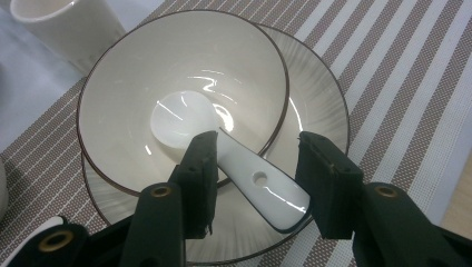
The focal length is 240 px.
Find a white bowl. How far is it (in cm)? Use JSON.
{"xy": [200, 51], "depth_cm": 16.4}
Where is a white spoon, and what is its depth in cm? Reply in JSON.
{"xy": [184, 114], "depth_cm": 16.8}
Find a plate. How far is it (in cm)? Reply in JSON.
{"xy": [245, 237], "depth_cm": 14.5}
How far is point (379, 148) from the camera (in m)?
0.177
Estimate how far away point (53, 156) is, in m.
0.204
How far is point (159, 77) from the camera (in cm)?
16.9
